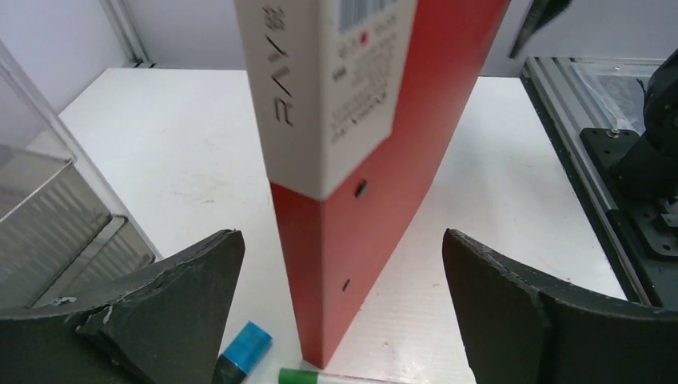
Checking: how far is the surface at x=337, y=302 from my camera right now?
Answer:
Around 8.1 inches.
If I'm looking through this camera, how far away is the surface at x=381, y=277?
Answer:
Around 12.7 inches.
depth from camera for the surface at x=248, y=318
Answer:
Around 11.8 inches.
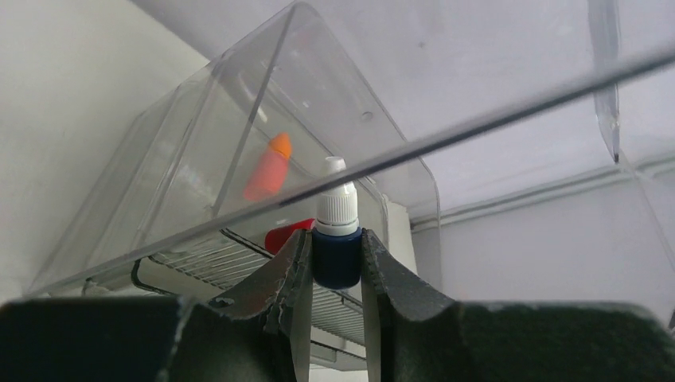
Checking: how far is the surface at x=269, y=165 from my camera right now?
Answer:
Around 8.4 inches.
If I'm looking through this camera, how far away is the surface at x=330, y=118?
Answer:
Around 12.1 inches.
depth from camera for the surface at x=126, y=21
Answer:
Around 12.2 inches.
